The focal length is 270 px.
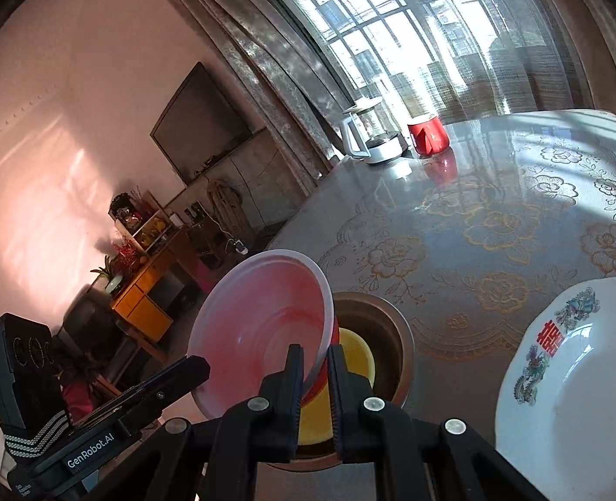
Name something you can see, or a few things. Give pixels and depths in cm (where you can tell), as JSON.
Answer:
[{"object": "well", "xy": [390, 325], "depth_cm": 20.8}, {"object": "white plate", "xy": [581, 407]}]

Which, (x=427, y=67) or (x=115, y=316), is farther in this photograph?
(x=115, y=316)

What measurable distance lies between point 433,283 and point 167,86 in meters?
2.222

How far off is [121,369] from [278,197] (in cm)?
219.7

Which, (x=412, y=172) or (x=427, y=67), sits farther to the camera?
(x=427, y=67)

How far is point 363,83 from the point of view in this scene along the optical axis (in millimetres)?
976

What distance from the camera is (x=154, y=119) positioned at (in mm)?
1852

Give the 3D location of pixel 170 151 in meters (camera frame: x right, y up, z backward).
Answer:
(-1.130, 0.843, -1.908)

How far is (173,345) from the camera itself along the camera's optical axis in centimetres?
221.3

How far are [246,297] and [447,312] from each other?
0.193 m

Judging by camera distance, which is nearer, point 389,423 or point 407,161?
point 389,423

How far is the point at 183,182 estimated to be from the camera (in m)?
2.117

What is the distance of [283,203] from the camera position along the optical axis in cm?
176.3

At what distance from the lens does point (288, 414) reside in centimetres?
7.2

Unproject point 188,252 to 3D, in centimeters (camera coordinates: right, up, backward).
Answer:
(-124.7, -0.2, -260.3)

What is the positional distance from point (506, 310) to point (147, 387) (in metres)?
0.296

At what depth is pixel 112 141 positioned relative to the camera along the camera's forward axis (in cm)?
220.9

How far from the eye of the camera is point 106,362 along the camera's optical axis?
73.97 inches
